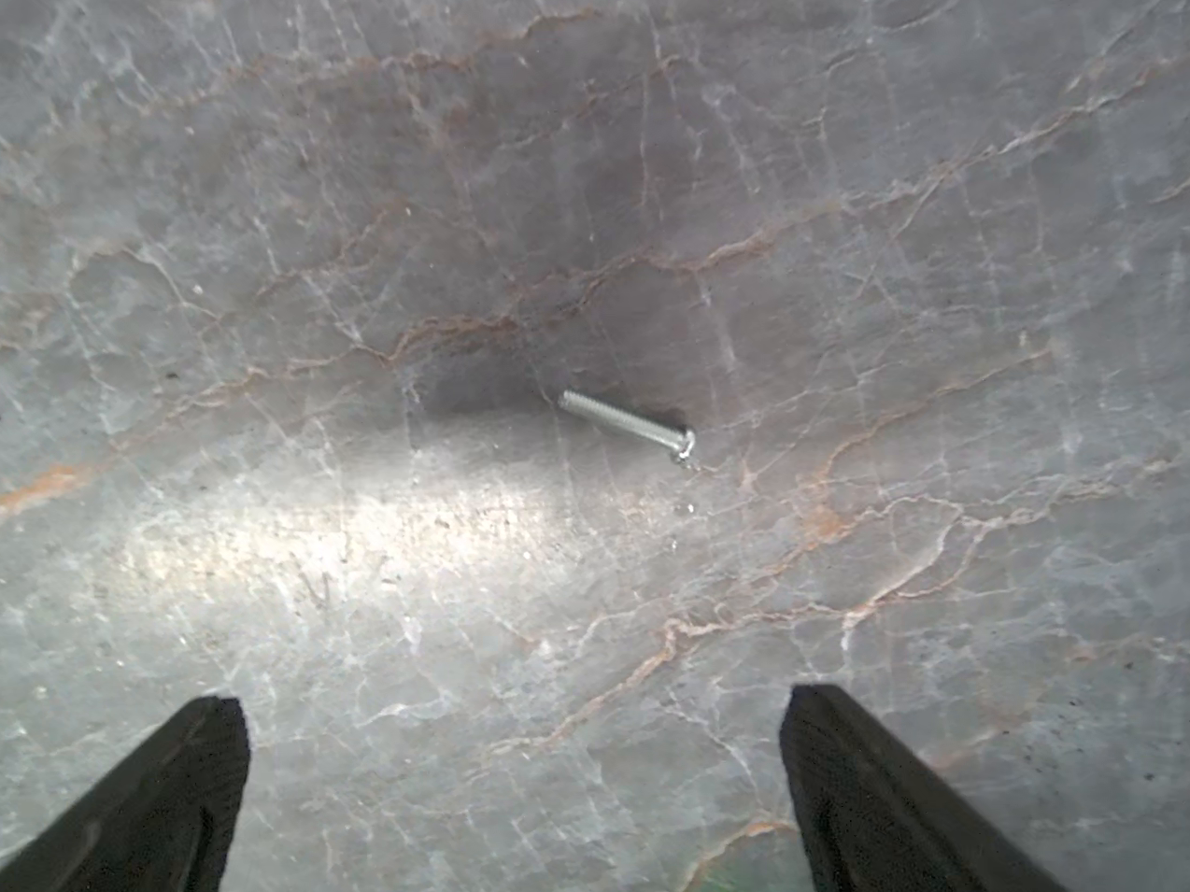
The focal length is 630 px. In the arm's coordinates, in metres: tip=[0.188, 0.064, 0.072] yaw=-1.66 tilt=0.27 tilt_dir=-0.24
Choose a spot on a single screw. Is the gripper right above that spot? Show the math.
Single screw: at (625, 423)
Where the gripper would land: (508, 544)
Gap right in the image ~ 0.027 m
Gap up in the image ~ 0.032 m
Image right, in the arm's axes = (cos(yaw), sin(yaw)) = (cos(-1.66), sin(-1.66)) = (-0.089, -0.996)
Image up, in the arm's axes = (-sin(yaw), cos(yaw)) = (0.996, -0.089)
Move = gap right * image right + gap up * image up = 0.027 * (-0.089, -0.996) + 0.032 * (0.996, -0.089) = (0.029, -0.030) m
Target = tip + move = (0.188, 0.064) + (0.029, -0.030) = (0.217, 0.034) m
Distance to move = sqrt(0.029**2 + (-0.030)**2) = 0.042 m
Lined up (within 0.02 m)? 0.042 >= 0.02, so no
